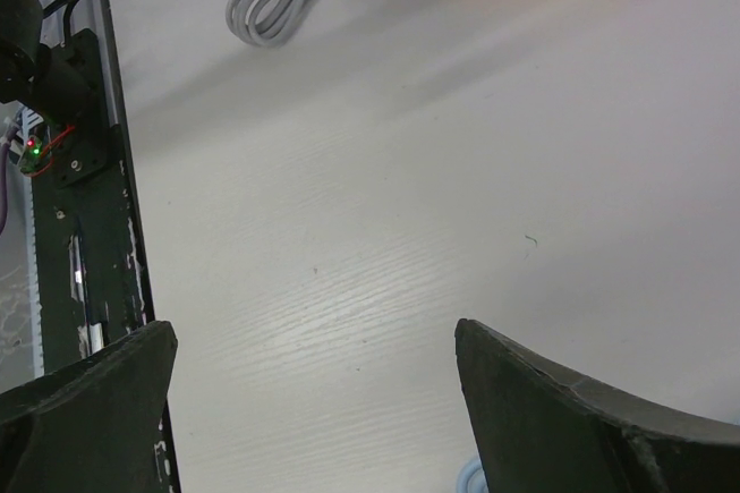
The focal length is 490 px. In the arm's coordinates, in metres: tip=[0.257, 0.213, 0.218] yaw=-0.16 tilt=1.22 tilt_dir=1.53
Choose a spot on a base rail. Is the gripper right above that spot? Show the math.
Base rail: pixel (83, 227)
Spot straight below the gripper: (410, 386)
Offset right in the image ≈ -0.313 m
Offset up in the image ≈ 0.162 m
Image right, in the arm's axes = (cos(yaw), sin(yaw)) = (cos(-0.16), sin(-0.16)) = (0.987, -0.159)
Image up, in the arm's axes = (-sin(yaw), cos(yaw)) = (0.159, 0.987)
Move = offset right × image right + offset up × image up = -0.313 × (0.987, -0.159) + 0.162 × (0.159, 0.987) = (-0.283, 0.210) m
Goal = tip + move = (0.257, 0.213) + (-0.283, 0.210) = (-0.026, 0.423) m
Distance to move = √((-0.283)² + 0.210²) = 0.352 m
Lined up (within 0.02 m)? 0.352 ≥ 0.02, so no
